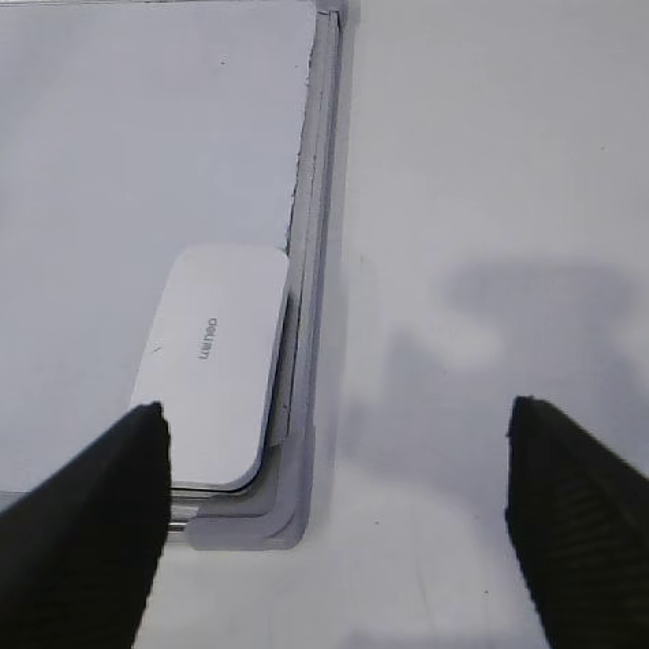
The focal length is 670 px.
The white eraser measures 6.3 cm across.
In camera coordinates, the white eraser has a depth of 31.7 cm.
